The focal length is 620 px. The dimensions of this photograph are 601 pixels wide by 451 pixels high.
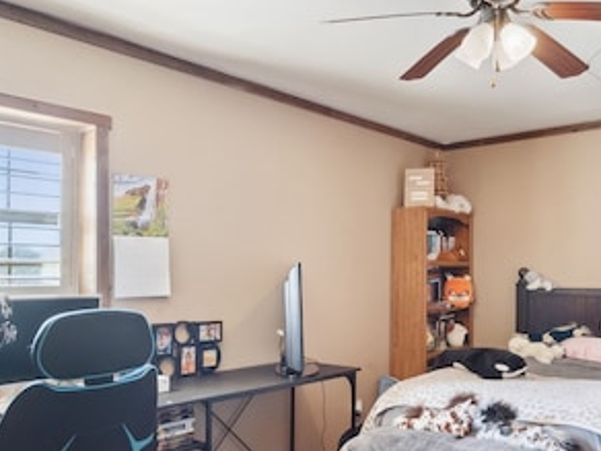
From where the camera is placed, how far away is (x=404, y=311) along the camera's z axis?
15.6ft

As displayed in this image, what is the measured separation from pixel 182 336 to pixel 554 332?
2.75 metres

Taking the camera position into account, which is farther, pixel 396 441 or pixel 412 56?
pixel 412 56

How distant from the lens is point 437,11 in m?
2.76

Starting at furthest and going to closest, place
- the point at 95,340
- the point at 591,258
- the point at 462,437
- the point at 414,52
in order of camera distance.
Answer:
the point at 591,258 > the point at 414,52 > the point at 462,437 > the point at 95,340

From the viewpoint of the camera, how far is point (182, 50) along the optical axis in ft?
11.3

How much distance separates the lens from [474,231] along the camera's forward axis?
5.26 meters

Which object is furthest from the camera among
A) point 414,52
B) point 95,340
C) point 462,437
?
point 414,52

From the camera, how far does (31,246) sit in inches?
121

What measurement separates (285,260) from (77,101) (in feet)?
5.11

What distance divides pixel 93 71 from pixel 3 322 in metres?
1.32

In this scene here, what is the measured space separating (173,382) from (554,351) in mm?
2560

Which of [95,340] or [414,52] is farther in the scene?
[414,52]

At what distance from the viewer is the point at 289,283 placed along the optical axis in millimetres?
3526

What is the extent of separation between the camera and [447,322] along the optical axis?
508cm

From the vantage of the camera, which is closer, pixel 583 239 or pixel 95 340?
pixel 95 340

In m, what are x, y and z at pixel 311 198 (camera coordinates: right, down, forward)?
(0.09, -0.17, 4.31)

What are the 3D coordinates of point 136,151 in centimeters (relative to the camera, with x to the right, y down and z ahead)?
(-83, -37, 337)

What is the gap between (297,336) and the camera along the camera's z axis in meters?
3.44

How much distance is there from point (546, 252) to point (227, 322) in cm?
264

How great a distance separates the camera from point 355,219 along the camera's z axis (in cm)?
463

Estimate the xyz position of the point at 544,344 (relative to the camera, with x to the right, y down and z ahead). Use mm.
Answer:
(1763, 863, 4252)

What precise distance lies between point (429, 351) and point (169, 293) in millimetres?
2222
